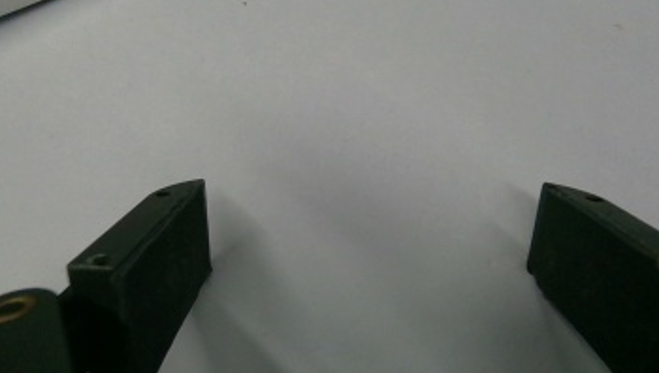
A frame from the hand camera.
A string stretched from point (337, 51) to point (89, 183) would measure 84mm.
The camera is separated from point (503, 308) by 95mm.
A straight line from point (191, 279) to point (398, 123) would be 71mm long.
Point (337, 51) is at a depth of 132mm.
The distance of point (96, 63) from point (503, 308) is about 141mm.
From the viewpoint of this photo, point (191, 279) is 80mm away.
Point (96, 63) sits 133mm from the camera.
